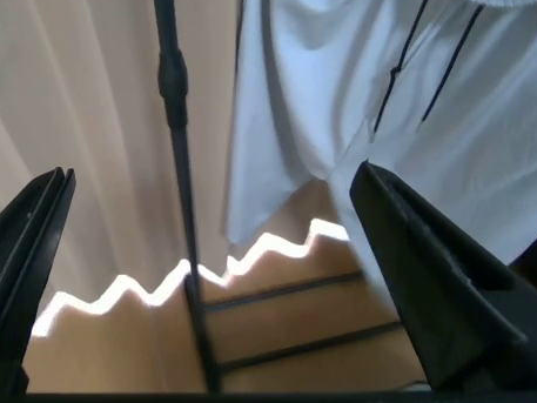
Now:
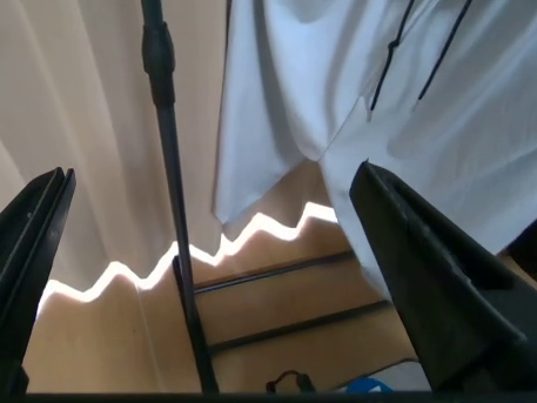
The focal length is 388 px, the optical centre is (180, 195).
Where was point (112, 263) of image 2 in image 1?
[120, 276]
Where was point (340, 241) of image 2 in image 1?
[349, 259]
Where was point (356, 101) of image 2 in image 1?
[362, 123]
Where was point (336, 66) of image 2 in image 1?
[342, 89]
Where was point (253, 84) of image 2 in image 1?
[262, 106]
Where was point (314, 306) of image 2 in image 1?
[324, 325]
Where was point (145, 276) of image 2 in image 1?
[152, 291]
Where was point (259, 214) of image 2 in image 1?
[267, 233]
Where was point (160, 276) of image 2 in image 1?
[170, 293]
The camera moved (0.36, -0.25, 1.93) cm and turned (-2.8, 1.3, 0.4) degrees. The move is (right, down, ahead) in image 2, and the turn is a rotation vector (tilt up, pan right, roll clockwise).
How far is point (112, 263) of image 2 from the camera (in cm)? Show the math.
Same point in image 1: (120, 276)
Lens distortion: small
With the camera's turn undone = (120, 276) rotated by (2.8, -1.3, -0.4) degrees = (112, 257)
Parallax in y = 257 - 263 = -6 px, too small to triangulate
Depth ≈ 117.6 cm
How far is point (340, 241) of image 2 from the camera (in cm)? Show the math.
Same point in image 1: (349, 259)
Lens distortion: small
With the camera's turn undone = (349, 259) rotated by (2.8, -1.3, -0.4) degrees = (338, 238)
Parallax in y = 238 - 241 = -3 px, too small to triangulate
Depth ≈ 120.9 cm
